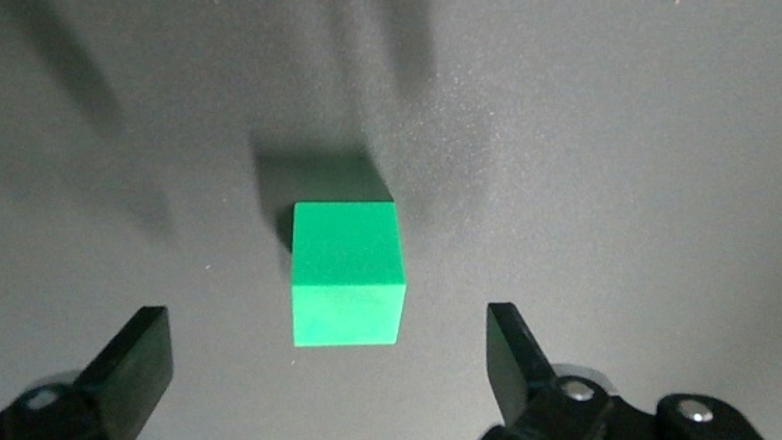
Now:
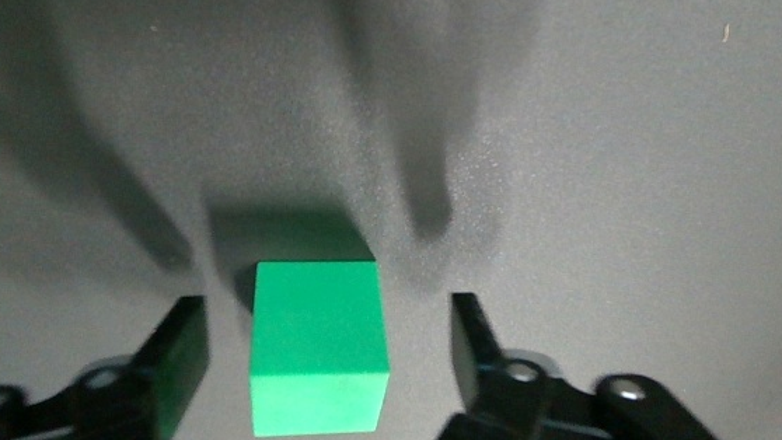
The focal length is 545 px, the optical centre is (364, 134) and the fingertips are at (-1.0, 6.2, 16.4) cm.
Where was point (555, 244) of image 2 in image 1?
[547, 186]
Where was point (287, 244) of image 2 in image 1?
[320, 186]
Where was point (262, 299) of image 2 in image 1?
[299, 231]
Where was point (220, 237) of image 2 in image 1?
[265, 180]
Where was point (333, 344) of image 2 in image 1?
[358, 264]
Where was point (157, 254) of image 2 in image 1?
[212, 196]
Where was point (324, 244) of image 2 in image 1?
[351, 185]
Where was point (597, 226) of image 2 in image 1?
[583, 170]
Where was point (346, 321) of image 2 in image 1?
[369, 247]
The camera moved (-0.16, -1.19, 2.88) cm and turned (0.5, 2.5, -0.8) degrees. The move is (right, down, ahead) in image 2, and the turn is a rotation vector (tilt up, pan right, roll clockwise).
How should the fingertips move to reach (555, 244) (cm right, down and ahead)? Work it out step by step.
Same point in image 1: (547, 186)
Lens distortion: small
With the camera's turn undone = (547, 186) rotated by (-0.5, -2.5, 0.8) degrees = (520, 192)
Disparity in y = 192 − 244 = -52 px
Pixels from centre = 192 − 134 = 58 px
Depth = (focal length × move down − pixels from centre × move ahead) / disparity = (545 × (-1.19) − 58 × 2.88) / (-52) = (-648.55 − 167.04) / (-52) = -815.59 / (-52) = 15.7 cm
Right of the camera = (x − centre x) × depth / focal length = (555 − 364) × 15.7 / 545 = 5.5 cm
Down from the camera = (y − centre y) × depth / focal length = (244 − 134) × 15.7 / 545 = 3.2 cm
Offset = (right, down, depth) − fingertips = (5.5, 3.2, 15.7) − (-1.0, 6.2, 16.4) = (6.5, -3.0, -0.7) cm
Would the fingertips close on that exact spot? no
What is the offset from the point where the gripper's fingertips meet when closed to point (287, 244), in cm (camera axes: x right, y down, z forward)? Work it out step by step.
Same point in image 1: (320, 186)
Lens distortion: small
With the camera's turn undone = (320, 186) rotated by (-0.5, -2.5, 0.8) degrees = (295, 190)
Disparity in y = 190 − 244 = -54 px
Pixels from centre = 190 − 134 = 56 px
Depth = (focal length × move down − pixels from centre × move ahead) / disparity = (545 × (-1.19) − 56 × 2.88) / (-54) = (-648.55 − 161.28) / (-54) = -809.83 / (-54) = 15.0 cm
Right of the camera = (x − centre x) × depth / focal length = (287 − 364) × 15.0 / 545 = -2.1 cm
Down from the camera = (y − centre y) × depth / focal length = (244 − 134) × 15.0 / 545 = 3.0 cm
Offset = (right, down, depth) − fingertips = (-2.1, 3.0, 15.0) − (-1.0, 6.2, 16.4) = (-1.1, -3.2, -1.4) cm
Would the fingertips close on that exact spot? no
